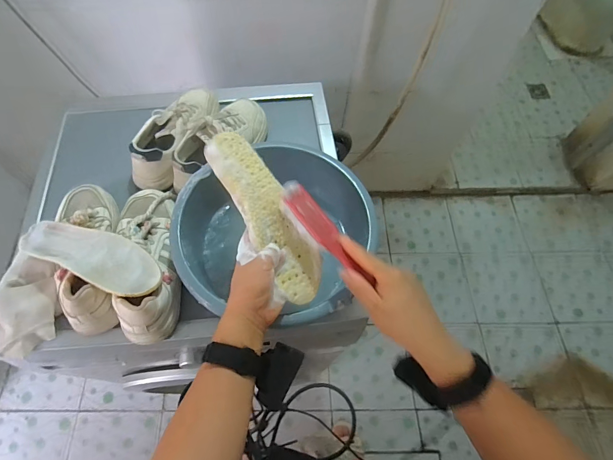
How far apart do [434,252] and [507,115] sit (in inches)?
37.51

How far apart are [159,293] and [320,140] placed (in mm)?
445

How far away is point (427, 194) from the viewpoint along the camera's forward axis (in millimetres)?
1759

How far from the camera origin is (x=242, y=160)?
44.3cm

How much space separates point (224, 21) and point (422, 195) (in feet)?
3.903

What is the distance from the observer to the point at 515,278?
155.4 cm

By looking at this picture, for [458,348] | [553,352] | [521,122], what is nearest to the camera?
[458,348]

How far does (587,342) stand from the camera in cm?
147.0

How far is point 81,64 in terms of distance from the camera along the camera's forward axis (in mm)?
952

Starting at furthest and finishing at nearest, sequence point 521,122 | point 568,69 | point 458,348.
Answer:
1. point 568,69
2. point 521,122
3. point 458,348

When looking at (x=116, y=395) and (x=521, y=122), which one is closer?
(x=116, y=395)

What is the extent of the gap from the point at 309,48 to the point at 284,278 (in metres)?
0.866

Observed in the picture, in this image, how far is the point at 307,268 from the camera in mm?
453

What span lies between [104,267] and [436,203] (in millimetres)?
1565

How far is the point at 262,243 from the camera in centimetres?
43.1

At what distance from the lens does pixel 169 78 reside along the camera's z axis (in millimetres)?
993

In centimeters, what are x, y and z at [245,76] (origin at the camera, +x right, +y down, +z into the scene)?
(-19.7, -48.7, 109.6)

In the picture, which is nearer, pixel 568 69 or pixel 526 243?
pixel 526 243

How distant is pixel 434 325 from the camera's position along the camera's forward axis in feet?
1.239

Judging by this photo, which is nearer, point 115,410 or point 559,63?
point 115,410

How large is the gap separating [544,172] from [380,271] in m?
1.880

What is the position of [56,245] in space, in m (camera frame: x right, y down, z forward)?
(-0.383, 0.024, 0.504)

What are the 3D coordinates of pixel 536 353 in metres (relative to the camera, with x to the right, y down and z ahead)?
(0.890, 0.481, 1.435)
